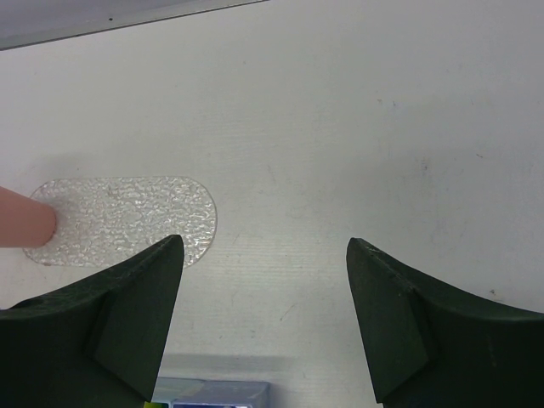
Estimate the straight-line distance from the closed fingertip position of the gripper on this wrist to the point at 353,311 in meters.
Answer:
0.228

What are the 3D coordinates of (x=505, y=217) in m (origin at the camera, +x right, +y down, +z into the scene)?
(0.230, 0.014, 0.324)

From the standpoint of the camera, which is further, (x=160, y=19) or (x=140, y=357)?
(x=160, y=19)

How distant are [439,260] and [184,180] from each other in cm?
30.1

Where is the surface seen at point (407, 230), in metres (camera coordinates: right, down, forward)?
(0.141, 0.029, 0.343)

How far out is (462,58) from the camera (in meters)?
0.369

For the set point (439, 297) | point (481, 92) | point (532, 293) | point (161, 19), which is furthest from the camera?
point (161, 19)

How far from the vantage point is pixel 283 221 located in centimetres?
37.7

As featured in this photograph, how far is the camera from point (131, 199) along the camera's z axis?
0.431 metres

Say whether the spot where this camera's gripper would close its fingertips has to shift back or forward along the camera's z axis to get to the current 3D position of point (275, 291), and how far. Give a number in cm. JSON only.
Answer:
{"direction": "forward", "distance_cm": 21.2}

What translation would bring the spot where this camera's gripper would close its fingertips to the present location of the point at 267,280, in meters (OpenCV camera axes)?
(0.000, 0.066, 0.217)

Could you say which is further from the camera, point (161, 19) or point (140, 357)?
point (161, 19)

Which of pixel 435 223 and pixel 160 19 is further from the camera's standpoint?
pixel 160 19

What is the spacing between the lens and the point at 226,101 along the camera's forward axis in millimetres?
430

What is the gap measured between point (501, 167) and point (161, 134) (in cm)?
39.5

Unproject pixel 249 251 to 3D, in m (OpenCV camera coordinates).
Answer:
(-0.023, 0.054, 0.378)

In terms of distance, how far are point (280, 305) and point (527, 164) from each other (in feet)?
0.944

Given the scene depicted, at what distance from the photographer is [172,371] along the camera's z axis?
36.9 cm

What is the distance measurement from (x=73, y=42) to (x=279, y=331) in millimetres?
532

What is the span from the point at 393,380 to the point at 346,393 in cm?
27.0

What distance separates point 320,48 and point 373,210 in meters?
0.214

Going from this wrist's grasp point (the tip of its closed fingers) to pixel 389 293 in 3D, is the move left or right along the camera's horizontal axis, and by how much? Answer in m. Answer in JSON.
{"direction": "right", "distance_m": 0.038}

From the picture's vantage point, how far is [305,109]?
40.1cm

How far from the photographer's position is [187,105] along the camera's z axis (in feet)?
1.451

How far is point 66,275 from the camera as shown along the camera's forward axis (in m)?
0.429

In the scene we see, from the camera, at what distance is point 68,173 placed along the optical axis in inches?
18.31

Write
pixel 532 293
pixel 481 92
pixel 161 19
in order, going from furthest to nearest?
pixel 161 19
pixel 481 92
pixel 532 293
